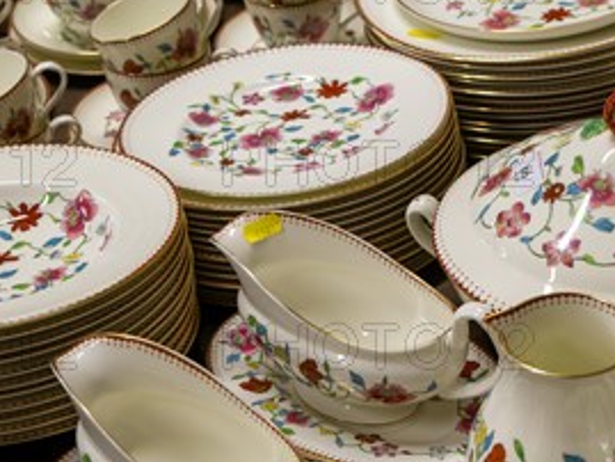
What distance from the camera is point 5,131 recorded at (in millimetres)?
1520

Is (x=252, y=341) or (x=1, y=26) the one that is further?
(x=1, y=26)

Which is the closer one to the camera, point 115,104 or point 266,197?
point 266,197

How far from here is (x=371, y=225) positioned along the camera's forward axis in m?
1.36

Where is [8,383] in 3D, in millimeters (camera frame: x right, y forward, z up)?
(-229, 1240, -117)

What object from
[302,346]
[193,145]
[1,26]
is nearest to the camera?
[302,346]

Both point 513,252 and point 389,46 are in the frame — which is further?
point 389,46

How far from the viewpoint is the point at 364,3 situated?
1.61 meters

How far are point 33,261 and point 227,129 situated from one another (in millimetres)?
223

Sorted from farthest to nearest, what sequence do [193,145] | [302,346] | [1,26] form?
1. [1,26]
2. [193,145]
3. [302,346]

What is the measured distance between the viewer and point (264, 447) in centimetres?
115

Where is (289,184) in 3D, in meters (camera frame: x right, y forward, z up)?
(-0.02, 1.36, 0.04)

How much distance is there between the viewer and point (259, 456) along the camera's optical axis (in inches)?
45.4

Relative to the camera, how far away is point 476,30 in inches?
58.5

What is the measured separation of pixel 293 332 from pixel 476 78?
407mm

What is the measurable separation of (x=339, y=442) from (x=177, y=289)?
201 millimetres

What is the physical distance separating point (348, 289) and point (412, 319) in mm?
59

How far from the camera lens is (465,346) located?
1.18 metres

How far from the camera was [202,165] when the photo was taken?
4.64 feet

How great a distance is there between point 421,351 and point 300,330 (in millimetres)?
91

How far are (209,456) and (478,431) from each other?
22 cm

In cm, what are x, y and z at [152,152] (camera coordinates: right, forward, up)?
(-14, 144, 7)

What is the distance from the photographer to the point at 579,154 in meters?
1.20
